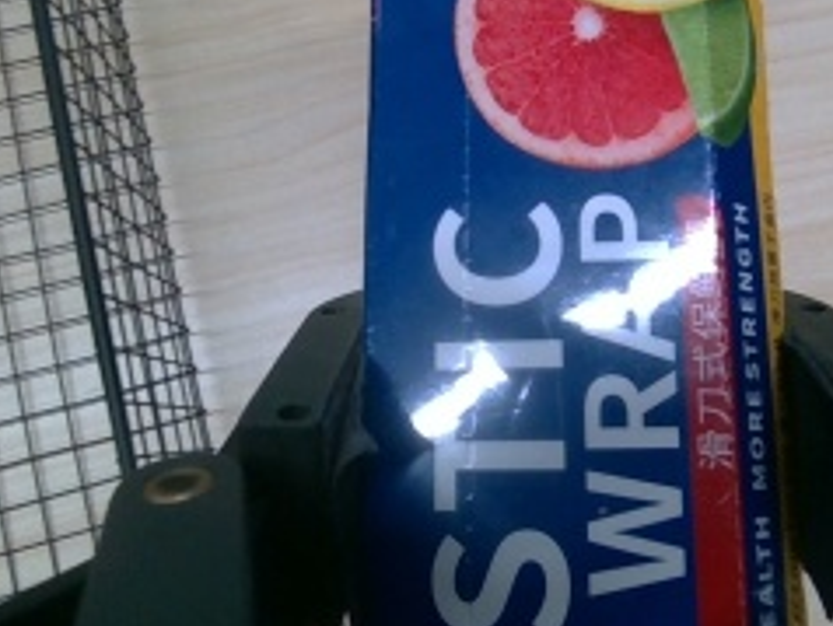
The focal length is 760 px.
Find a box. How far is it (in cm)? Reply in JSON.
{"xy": [582, 575], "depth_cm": 7.7}
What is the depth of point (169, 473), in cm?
6.9
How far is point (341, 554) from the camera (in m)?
0.07
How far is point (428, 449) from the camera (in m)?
0.08
